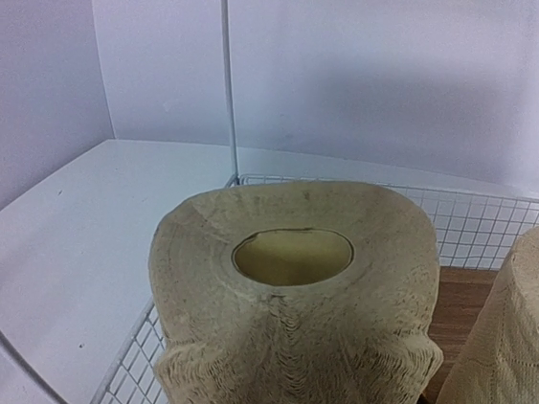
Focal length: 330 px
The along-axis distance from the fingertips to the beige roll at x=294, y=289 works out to 0.7 cm.
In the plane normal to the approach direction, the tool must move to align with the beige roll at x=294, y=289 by 0.1 cm to the left and 3.6 cm up.
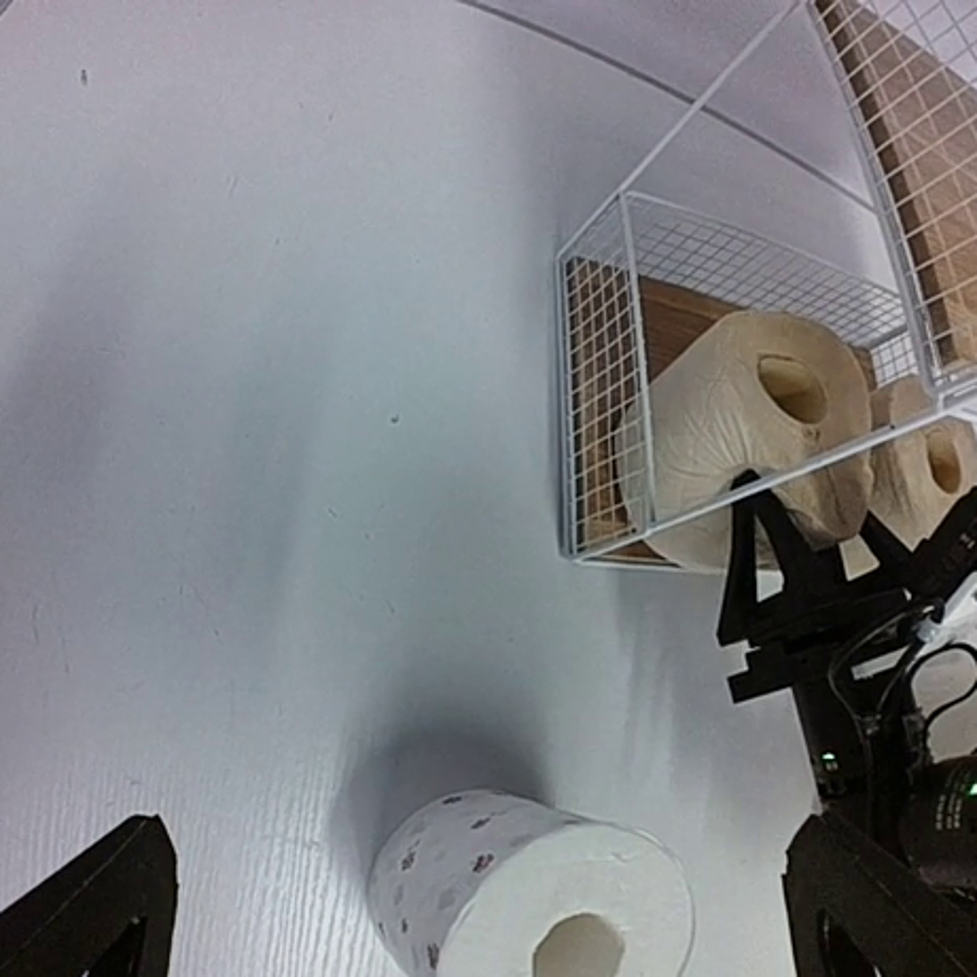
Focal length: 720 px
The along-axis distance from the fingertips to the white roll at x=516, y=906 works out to 8.3 cm.
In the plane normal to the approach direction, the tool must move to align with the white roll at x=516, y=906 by 1.1 cm to the right and 14.1 cm down.
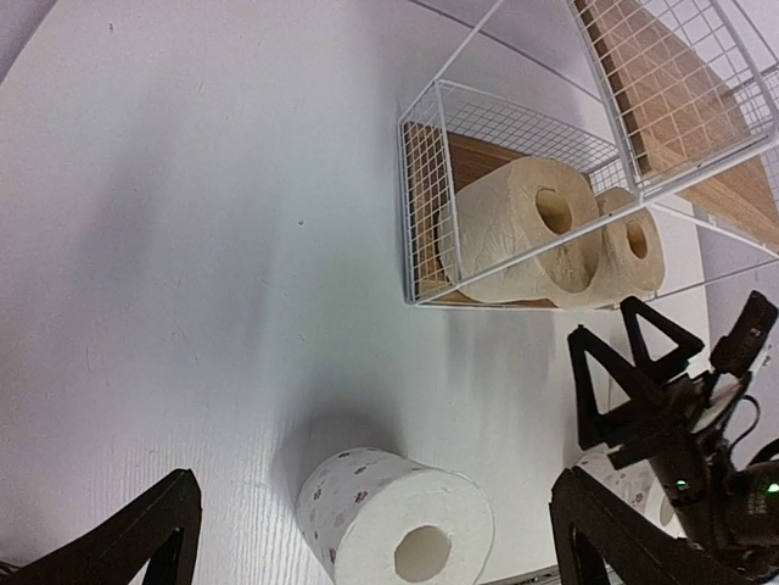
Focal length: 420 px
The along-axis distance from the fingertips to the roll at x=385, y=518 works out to 7.3 cm.
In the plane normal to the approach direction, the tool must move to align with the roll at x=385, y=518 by 0.4 cm to the right and 12.3 cm down.
